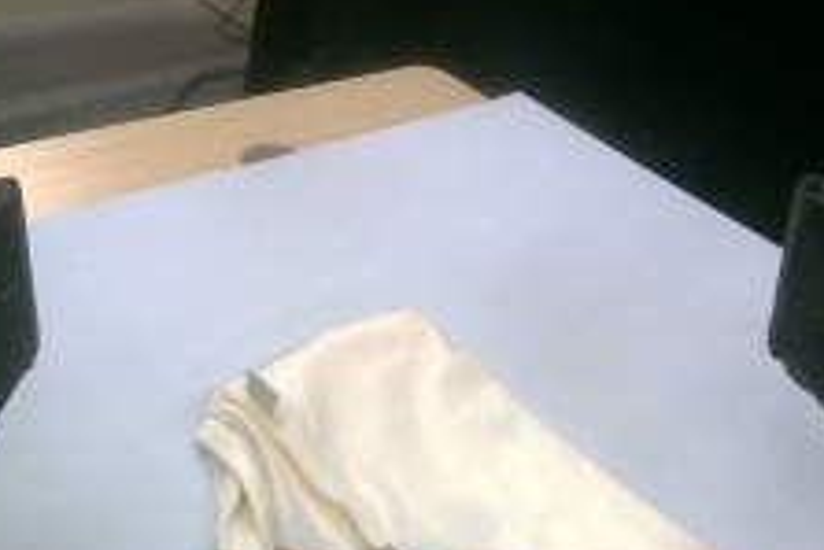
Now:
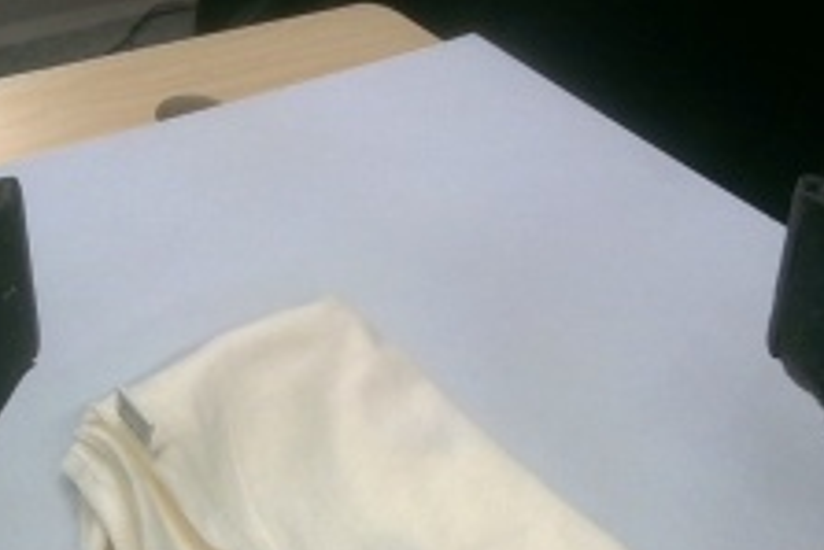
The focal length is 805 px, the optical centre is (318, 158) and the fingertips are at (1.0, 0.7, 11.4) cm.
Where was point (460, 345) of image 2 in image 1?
[520, 353]
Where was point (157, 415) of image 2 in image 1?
[281, 390]
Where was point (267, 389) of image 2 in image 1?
[362, 378]
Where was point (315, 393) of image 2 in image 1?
[402, 384]
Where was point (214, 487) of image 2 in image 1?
[325, 453]
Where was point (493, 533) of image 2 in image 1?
[557, 503]
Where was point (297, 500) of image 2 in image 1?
[392, 467]
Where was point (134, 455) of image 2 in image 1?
[261, 425]
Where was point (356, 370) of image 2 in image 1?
[435, 368]
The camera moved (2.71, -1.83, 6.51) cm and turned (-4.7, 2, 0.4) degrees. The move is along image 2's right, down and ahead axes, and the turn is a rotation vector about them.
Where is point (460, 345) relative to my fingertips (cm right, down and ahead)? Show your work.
Match in image 1: (520, 353)
Lens distortion: small
Corrected for the turn = (520, 353) rotated by (4.7, -2, -0.4) degrees = (488, 282)
Disparity in y = 282 - 345 = -63 px
Pixels from centre = 282 - 158 = 124 px
Depth = (focal length × move down - pixels from centre × move ahead) / disparity = (805 × (-1.83) - 124 × 6.51) / (-63) = (-1473.15 - 807.24) / (-63) = -2280.39 / (-63) = 36.2 cm
Right of the camera = (x - centre x) × depth / focal length = (460 - 318) × 36.2 / 805 = 6.4 cm
Down from the camera = (y - centre y) × depth / focal length = (345 - 158) × 36.2 / 805 = 8.4 cm
From the fingertips = (right, down, depth) - fingertips = (6.4, 8.4, 36.2) - (1.0, 0.7, 11.4) = (5.4, 7.7, 24.8) cm
Would closing now pinch that exact spot? no
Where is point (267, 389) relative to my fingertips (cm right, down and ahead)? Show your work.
Match in image 1: (362, 378)
Lens distortion: small
Corrected for the turn = (362, 378) rotated by (4.7, -2, -0.4) degrees = (335, 308)
Disparity in y = 308 - 389 = -81 px
Pixels from centre = 308 - 158 = 150 px
Depth = (focal length × move down - pixels from centre × move ahead) / disparity = (805 × (-1.83) - 150 × 6.51) / (-81) = (-1473.15 - 976.5) / (-81) = -2449.65 / (-81) = 30.2 cm
Right of the camera = (x - centre x) × depth / focal length = (267 - 318) × 30.2 / 805 = -1.9 cm
Down from the camera = (y - centre y) × depth / focal length = (389 - 158) × 30.2 / 805 = 8.7 cm
From the fingertips = (right, down, depth) - fingertips = (-1.9, 8.7, 30.2) - (1.0, 0.7, 11.4) = (-2.9, 8.0, 18.8) cm
Would closing now pinch that exact spot? no
